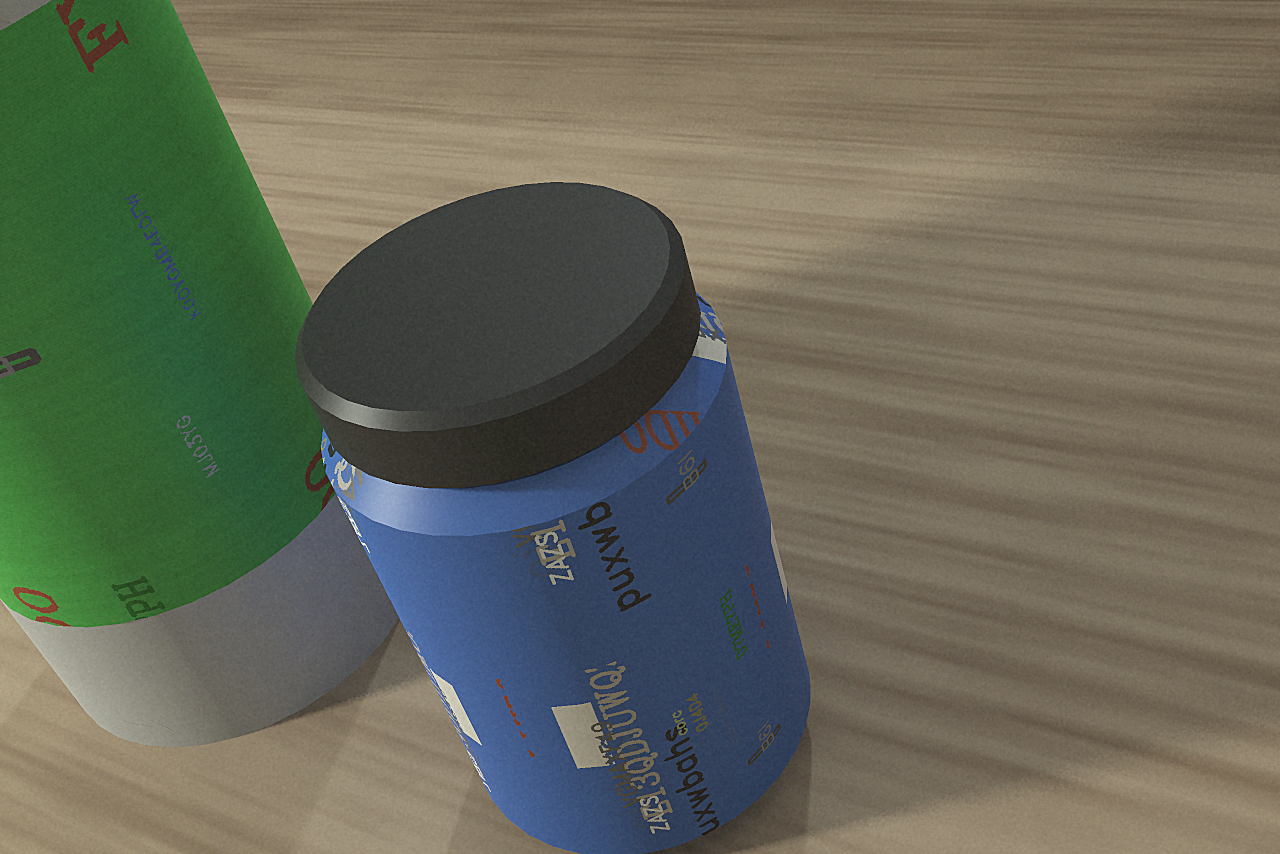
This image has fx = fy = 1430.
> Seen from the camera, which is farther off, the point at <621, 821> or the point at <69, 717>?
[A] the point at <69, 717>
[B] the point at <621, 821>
A
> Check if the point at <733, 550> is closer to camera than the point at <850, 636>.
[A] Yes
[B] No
A
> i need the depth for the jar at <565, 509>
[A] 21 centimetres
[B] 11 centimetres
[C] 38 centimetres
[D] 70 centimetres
A
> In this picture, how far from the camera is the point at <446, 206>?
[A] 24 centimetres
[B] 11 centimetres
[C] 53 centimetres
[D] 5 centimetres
A
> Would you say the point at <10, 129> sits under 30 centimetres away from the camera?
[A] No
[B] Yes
B
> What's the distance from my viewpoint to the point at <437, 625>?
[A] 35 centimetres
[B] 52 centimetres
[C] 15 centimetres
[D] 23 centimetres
D
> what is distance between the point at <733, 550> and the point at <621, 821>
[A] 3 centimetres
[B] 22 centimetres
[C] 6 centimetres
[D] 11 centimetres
C
